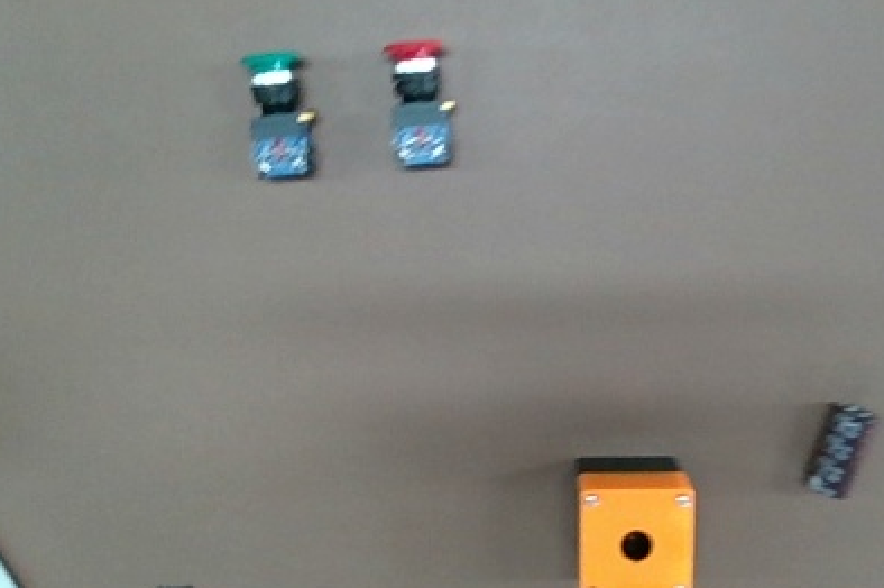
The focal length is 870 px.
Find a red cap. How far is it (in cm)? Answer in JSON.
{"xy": [427, 48], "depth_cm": 54.7}
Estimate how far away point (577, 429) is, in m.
0.616
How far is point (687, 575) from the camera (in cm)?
56.8
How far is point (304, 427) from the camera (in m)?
0.619
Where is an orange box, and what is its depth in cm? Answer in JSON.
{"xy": [636, 499], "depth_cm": 56.0}
